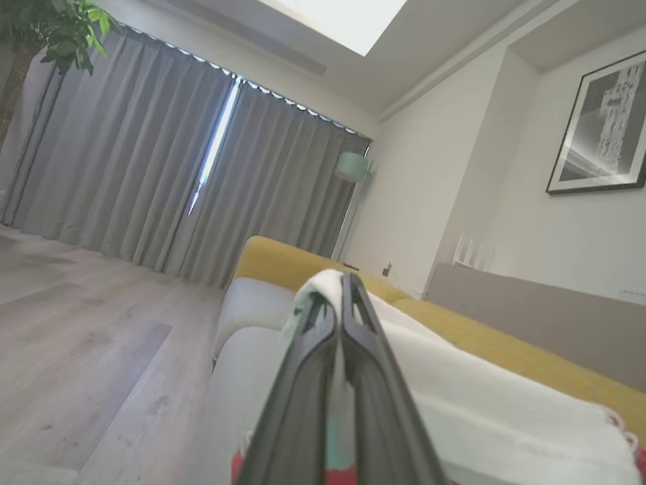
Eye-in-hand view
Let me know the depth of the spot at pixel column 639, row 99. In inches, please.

48.5 in

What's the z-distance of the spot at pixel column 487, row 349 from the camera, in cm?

87.9 cm

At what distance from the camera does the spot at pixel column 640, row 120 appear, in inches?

47.2 in

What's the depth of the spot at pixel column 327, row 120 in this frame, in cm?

347.3 cm

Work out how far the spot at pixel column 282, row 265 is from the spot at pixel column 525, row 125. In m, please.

1.839 m

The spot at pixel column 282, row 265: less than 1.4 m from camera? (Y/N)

N

